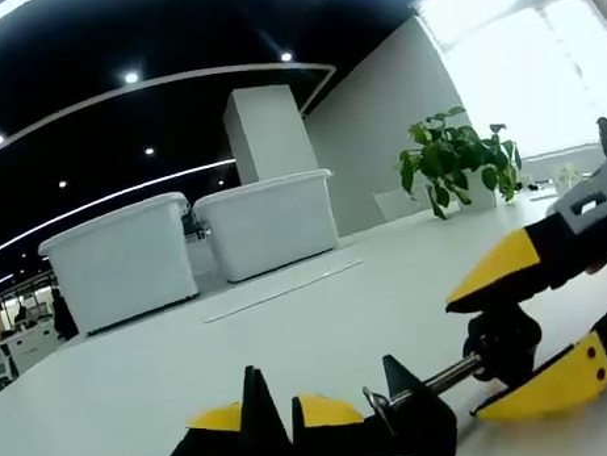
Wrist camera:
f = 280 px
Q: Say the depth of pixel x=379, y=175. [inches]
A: Estimated at 136.8 inches.
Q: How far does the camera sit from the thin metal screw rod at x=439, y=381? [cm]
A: It's 8.0 centimetres away.
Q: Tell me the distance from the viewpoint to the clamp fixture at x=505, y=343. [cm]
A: 7.7 centimetres.
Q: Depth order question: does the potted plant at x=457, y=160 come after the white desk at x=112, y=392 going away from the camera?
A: yes
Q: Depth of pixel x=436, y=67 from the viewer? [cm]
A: Around 220.2 centimetres.
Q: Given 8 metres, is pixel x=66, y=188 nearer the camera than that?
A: yes
